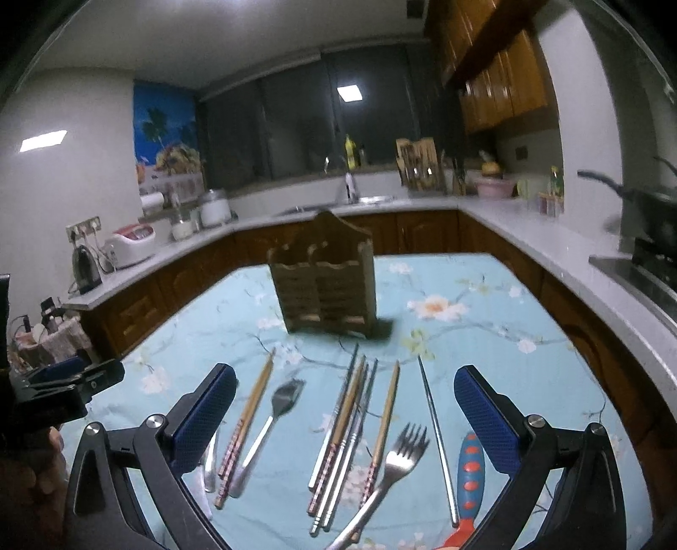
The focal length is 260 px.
From the look of it, the light-blue floral cloth at (487, 339) is 0.34 metres from the camera.
The direct distance between the blue-and-orange handled utensil at (469, 474) and the spoon at (271, 423) works out to 0.22 metres.
In the comparison between the spot at pixel (387, 409) and the blue-and-orange handled utensil at (469, 474), the closer to the camera is the blue-and-orange handled utensil at (469, 474).
The camera sees the spoon at (271, 423) at a depth of 0.27 metres.
Looking at the brown wooden utensil holder at (326, 282) and the fork at (387, 470), the camera sits closer to the fork.
